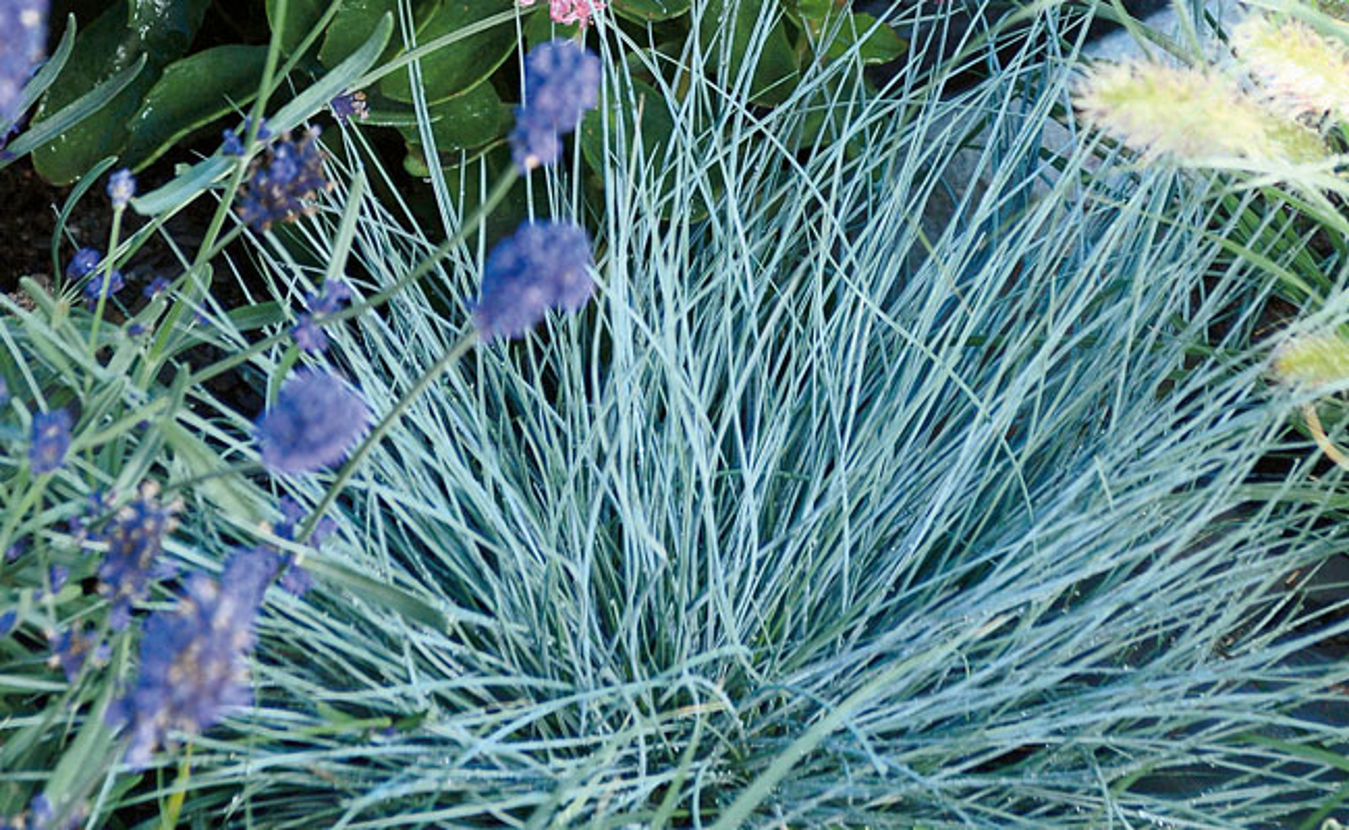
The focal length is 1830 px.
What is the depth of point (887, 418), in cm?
59.1
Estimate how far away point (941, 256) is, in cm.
60.7
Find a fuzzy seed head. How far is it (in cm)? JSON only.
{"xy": [1190, 117], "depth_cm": 43.2}
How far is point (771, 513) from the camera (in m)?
0.60
